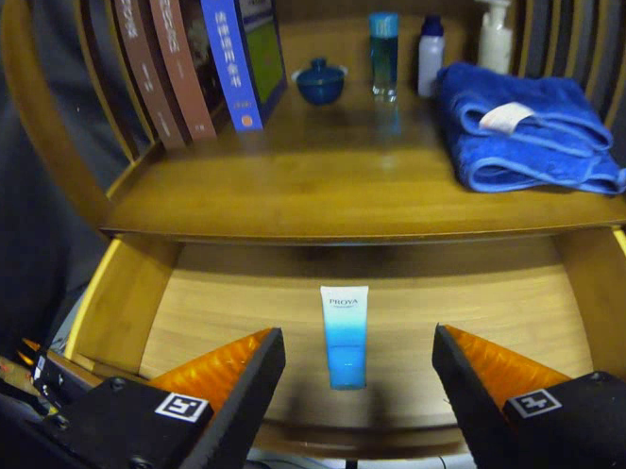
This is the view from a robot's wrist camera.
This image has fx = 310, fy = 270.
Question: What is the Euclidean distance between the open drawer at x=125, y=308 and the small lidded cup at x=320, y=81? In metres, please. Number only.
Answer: 0.375

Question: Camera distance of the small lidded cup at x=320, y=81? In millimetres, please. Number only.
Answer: 342

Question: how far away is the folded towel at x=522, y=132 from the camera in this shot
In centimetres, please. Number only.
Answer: 19.0

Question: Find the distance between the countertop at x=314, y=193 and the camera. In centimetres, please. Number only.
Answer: 26.2

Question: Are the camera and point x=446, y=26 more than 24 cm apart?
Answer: yes

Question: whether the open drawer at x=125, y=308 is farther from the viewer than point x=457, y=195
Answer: yes

